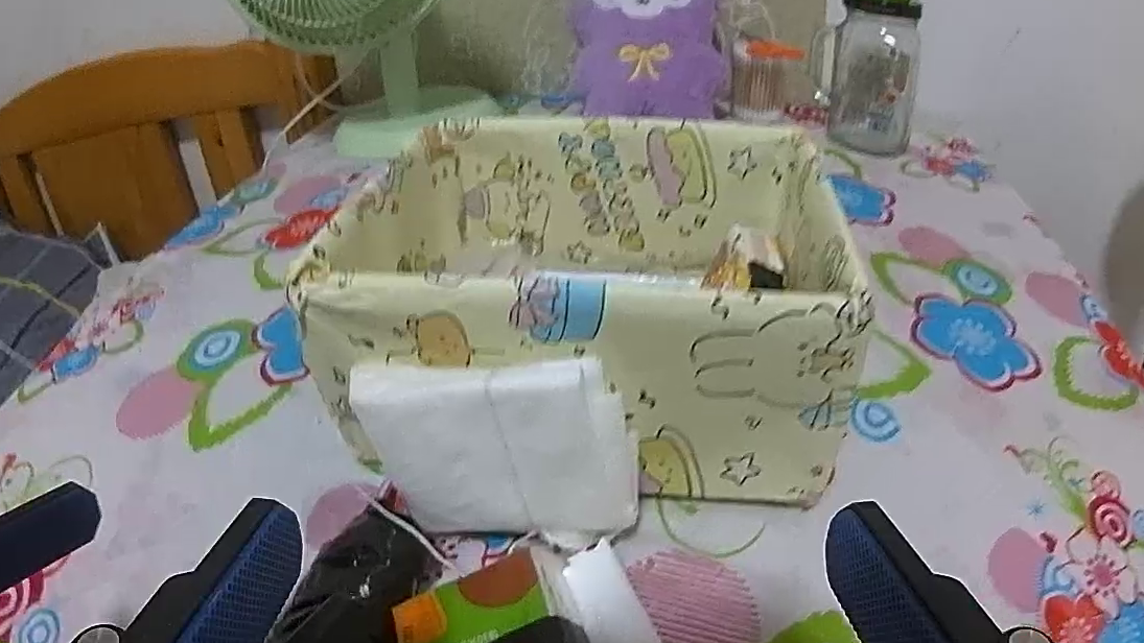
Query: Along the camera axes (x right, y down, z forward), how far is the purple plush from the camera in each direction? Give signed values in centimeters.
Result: [7.5, -28.9, 52.2]
